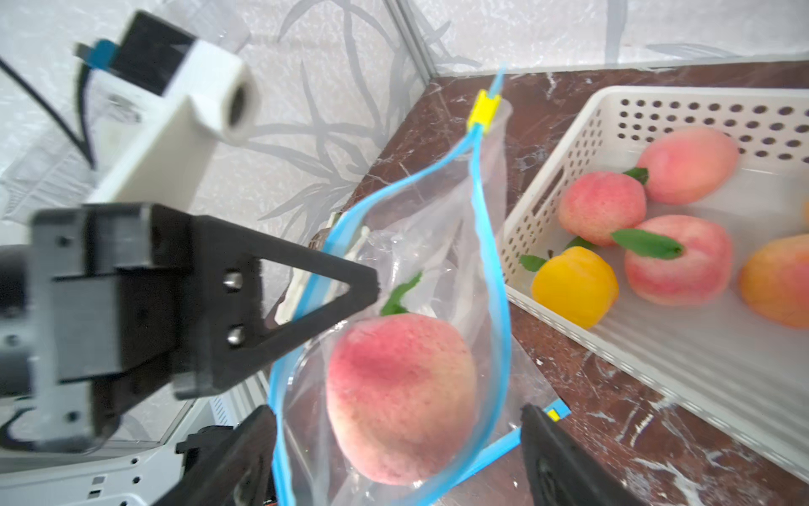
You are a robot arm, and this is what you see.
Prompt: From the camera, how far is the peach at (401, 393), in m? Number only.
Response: 0.120

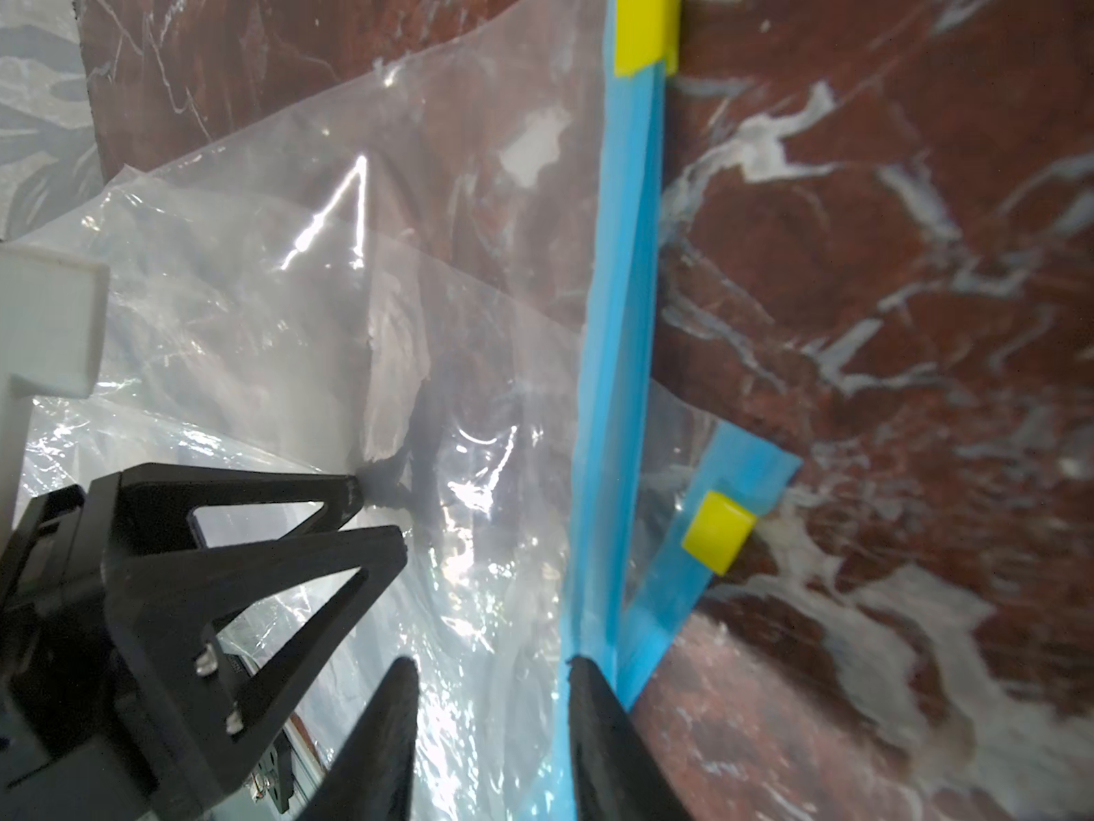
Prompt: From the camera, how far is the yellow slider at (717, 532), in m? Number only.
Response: 0.092

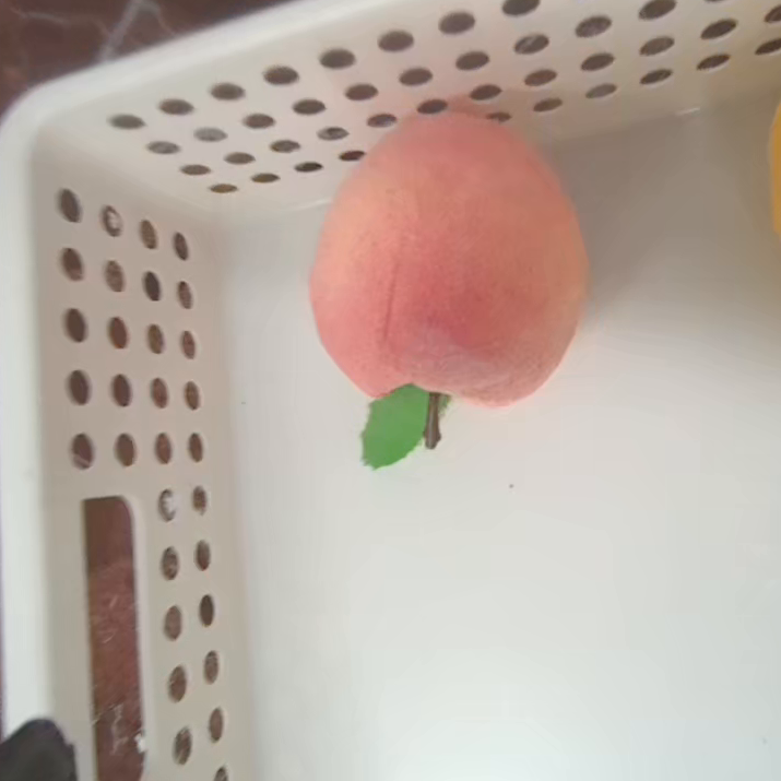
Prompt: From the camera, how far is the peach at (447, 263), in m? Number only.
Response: 0.166

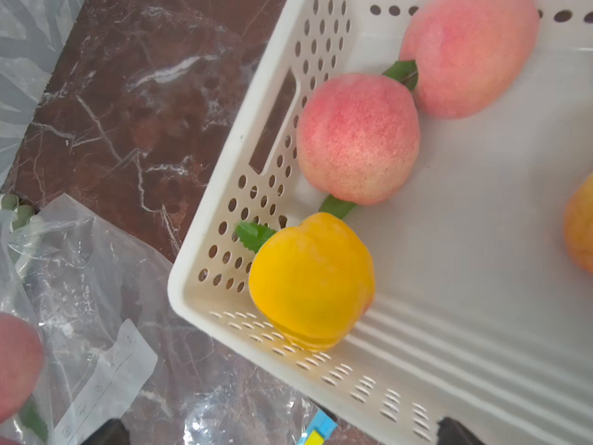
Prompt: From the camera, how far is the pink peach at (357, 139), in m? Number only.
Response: 0.171

